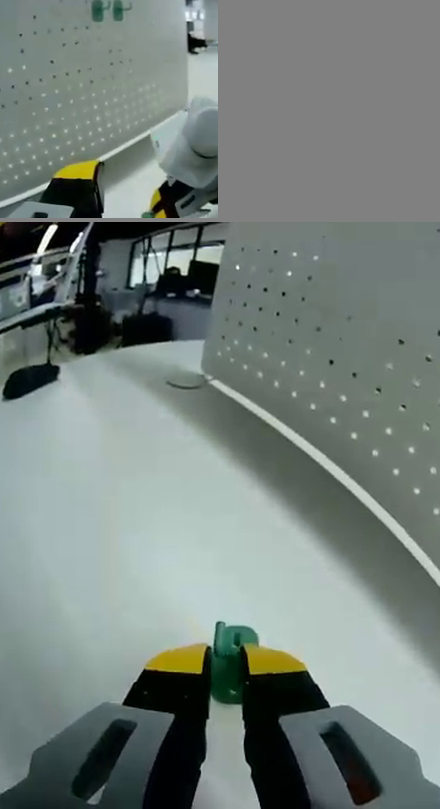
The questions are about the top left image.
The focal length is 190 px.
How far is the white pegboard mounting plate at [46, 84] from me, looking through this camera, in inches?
About 12.9 in.

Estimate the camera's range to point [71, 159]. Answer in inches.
About 15.4 in.

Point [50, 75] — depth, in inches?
About 12.9 in.

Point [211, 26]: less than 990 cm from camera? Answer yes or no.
Yes.

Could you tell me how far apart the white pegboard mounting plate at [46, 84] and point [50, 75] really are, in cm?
About 1.8 cm.

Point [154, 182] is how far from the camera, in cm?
About 34.5 cm.

